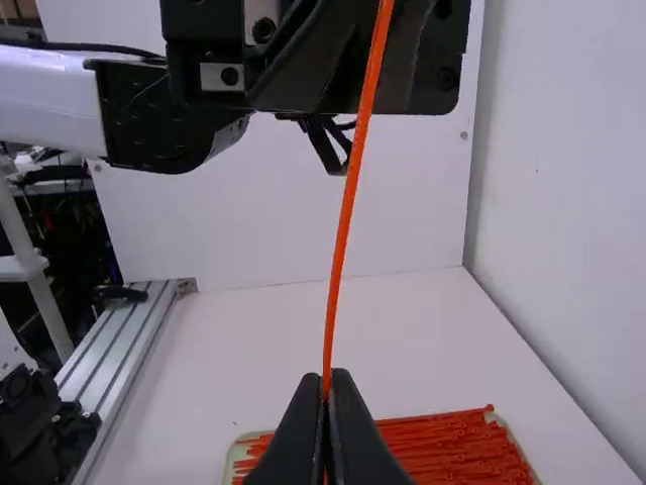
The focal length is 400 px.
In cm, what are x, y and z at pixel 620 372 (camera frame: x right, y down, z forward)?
(38.6, 16.3, 51.2)

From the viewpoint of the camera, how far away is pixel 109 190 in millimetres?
785

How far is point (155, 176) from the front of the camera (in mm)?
779

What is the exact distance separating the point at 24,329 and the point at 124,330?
5.374ft

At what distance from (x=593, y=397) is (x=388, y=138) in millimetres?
552

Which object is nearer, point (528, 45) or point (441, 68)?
point (441, 68)

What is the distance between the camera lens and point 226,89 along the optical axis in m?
0.131

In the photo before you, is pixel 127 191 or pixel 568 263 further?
pixel 127 191

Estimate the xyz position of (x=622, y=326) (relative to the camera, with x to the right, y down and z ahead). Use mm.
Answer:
(383, 102, 503)

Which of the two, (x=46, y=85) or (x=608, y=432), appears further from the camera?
(x=608, y=432)

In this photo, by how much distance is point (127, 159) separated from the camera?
0.218m

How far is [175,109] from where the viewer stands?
0.201 metres

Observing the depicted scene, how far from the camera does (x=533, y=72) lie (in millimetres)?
642

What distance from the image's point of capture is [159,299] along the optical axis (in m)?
0.812

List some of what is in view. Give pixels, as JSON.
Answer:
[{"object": "strap", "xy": [348, 202]}]

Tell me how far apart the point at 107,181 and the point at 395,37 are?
0.824 metres

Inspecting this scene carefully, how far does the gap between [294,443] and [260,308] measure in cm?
77.4

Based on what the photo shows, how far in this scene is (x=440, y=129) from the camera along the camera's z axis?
0.792 metres
